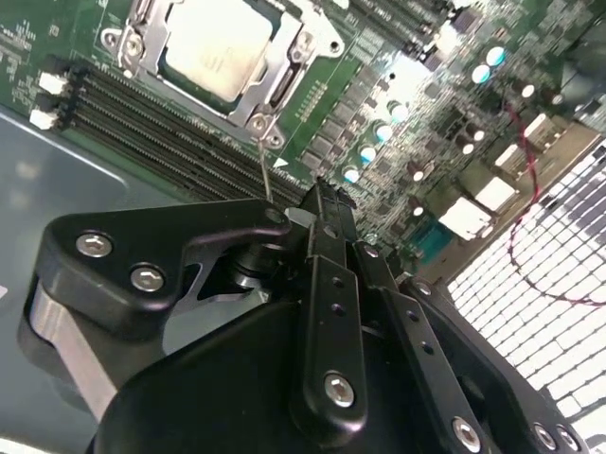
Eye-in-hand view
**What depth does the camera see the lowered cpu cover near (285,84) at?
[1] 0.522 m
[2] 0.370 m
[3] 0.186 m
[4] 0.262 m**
3

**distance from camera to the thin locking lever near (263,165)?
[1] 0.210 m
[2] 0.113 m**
1

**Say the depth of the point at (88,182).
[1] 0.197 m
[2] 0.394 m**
1

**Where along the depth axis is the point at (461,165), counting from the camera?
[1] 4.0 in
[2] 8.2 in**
2

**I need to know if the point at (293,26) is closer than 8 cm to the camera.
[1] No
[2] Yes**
1

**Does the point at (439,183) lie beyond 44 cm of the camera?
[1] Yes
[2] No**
2

